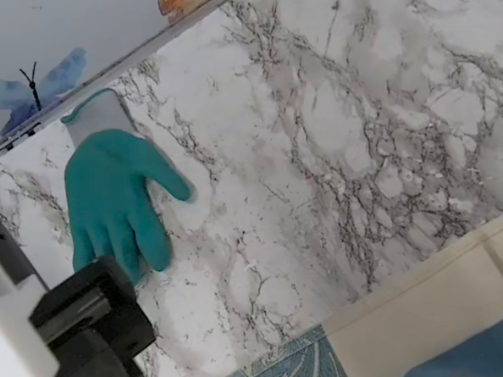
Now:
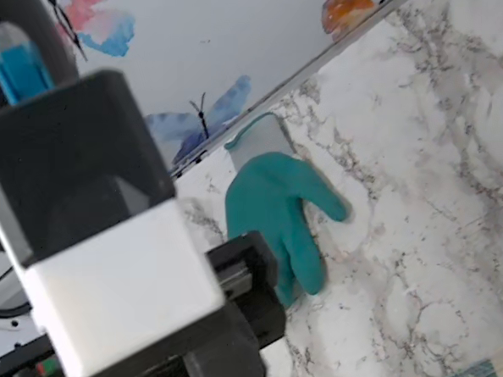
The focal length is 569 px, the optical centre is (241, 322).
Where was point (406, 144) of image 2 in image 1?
[242, 129]
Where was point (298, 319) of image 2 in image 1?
[146, 295]
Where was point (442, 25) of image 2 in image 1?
[272, 21]
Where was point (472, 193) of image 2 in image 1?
[301, 178]
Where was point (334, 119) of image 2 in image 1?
[173, 101]
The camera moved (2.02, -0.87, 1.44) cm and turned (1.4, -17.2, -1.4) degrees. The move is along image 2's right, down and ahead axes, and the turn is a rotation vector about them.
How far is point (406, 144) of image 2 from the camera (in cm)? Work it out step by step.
In image 1: (242, 129)
Lens distortion: small, but non-square pixels can throw off triangulation
Depth by eye: about 55.2 cm
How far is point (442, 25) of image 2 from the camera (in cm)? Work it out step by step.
In image 1: (272, 21)
Lens distortion: small, but non-square pixels can throw off triangulation
Depth by eye: about 57.8 cm
